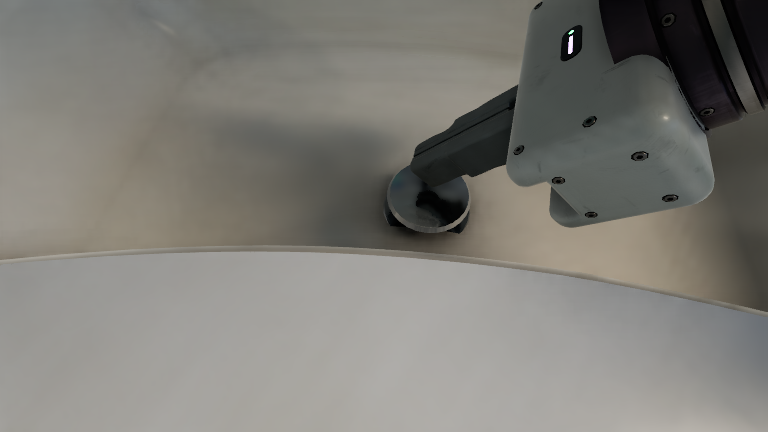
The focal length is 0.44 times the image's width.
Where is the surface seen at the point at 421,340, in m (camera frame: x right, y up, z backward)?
(0.012, -0.041, -0.117)

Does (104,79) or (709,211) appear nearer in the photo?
(709,211)

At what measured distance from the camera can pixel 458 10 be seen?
312 mm

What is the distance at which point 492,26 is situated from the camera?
315mm

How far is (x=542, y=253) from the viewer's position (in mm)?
248

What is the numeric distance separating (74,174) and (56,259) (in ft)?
0.482

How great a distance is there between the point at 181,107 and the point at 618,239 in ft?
1.190

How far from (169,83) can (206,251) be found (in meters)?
0.245

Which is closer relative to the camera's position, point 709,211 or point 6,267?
point 6,267

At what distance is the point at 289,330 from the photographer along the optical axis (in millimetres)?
120

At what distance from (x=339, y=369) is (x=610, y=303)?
9.5 centimetres

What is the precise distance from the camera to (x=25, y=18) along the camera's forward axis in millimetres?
231

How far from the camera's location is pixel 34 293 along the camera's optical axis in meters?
0.127

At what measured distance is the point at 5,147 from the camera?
0.713 feet

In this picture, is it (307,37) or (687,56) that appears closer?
(687,56)

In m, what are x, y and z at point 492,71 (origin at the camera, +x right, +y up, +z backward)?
(0.101, 0.134, -0.328)

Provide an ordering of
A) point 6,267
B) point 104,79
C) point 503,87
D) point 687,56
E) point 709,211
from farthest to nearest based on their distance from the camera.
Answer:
point 503,87 → point 104,79 → point 709,211 → point 6,267 → point 687,56

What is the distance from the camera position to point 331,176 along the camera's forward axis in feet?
0.935

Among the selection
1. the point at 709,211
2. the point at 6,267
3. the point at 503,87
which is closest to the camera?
the point at 6,267

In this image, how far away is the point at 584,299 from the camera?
123 millimetres

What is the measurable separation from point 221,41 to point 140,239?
19.8 cm

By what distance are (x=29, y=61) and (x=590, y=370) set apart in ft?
1.164

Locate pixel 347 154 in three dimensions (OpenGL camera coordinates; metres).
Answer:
(-0.031, 0.052, -0.296)
